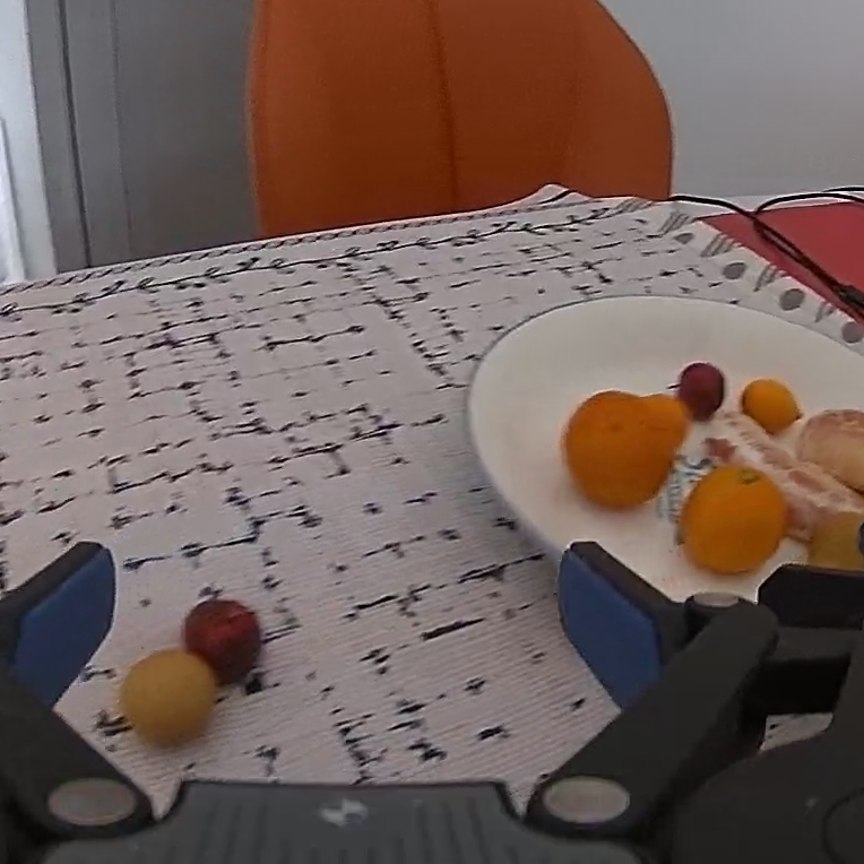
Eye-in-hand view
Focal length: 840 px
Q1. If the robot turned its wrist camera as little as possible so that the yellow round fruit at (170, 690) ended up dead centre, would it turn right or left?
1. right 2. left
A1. 2.

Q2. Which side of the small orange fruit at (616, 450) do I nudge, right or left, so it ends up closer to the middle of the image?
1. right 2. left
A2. 1.

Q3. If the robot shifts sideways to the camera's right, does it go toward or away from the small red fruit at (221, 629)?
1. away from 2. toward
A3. 1.

